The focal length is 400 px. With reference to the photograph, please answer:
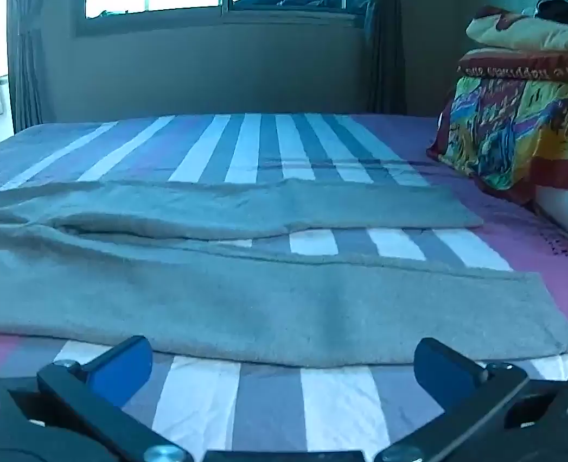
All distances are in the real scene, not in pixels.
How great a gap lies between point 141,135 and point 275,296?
2.872ft

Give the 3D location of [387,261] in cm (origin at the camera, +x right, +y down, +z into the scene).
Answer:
(11.7, 3.5, 44.8)

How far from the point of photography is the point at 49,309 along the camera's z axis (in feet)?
1.151

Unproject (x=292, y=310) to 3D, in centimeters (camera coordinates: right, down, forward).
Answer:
(0.8, 7.4, 37.3)

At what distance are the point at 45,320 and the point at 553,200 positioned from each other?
0.716m

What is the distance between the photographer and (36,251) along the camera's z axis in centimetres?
45.1

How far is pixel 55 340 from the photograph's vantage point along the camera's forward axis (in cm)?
31.7

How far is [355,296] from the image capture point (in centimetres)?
39.1

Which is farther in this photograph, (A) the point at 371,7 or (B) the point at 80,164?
(A) the point at 371,7

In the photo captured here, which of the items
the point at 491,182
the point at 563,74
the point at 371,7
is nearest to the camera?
the point at 563,74

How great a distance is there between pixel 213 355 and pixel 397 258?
0.799 feet

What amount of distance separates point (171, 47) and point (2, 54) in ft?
7.986

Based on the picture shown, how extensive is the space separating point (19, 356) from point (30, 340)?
0.078ft

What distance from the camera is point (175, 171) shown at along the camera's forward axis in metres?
0.766

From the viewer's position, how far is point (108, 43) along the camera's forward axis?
72.09 inches

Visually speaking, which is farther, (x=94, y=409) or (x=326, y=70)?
(x=326, y=70)

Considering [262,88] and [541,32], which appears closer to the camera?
[541,32]

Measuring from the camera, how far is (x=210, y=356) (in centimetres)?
31.7

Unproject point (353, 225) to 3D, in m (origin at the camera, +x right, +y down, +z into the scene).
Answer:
(0.094, -0.008, 0.544)

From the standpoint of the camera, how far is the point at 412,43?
1.944 meters

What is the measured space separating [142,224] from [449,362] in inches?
18.36

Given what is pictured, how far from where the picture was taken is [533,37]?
605 millimetres

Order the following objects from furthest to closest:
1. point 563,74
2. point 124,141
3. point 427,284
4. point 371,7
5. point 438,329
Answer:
point 371,7 > point 124,141 > point 563,74 > point 427,284 > point 438,329
